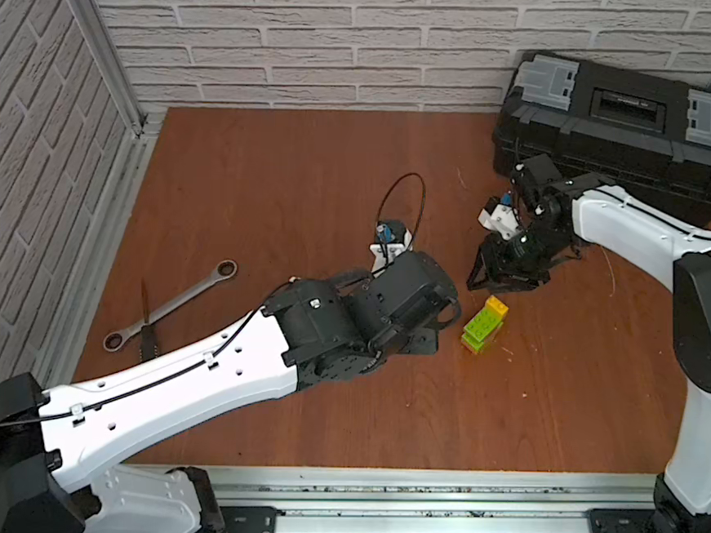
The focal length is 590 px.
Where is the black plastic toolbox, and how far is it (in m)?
(562, 121), 0.998 m
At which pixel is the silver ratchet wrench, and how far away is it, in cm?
(126, 333), 92.9 cm
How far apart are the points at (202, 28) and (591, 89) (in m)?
0.72
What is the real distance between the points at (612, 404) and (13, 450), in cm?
76.1
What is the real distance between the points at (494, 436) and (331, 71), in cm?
72.3
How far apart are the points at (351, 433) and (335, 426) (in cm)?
2.6
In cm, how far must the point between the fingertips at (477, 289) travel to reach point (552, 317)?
14.1
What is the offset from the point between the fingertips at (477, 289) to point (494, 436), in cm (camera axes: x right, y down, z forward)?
1.1, 19.5, -8.0
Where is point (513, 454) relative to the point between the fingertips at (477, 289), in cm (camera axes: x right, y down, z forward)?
3.4, 21.3, -9.7
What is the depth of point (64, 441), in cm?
40.7
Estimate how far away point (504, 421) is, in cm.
85.7
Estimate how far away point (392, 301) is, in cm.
52.9
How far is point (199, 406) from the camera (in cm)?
44.9
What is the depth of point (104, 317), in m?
0.95
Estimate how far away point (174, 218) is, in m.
1.09
